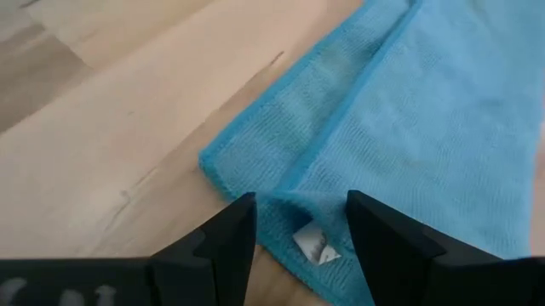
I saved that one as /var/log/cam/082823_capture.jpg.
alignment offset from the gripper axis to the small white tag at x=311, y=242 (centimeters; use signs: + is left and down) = -0.5, +1.9
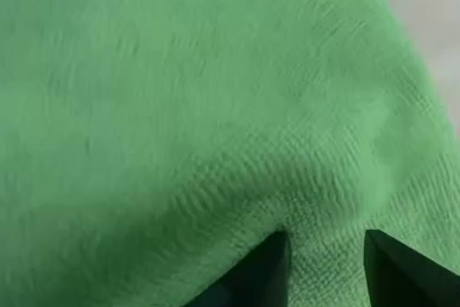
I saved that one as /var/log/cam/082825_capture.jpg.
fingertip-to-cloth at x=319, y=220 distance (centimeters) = 0.8
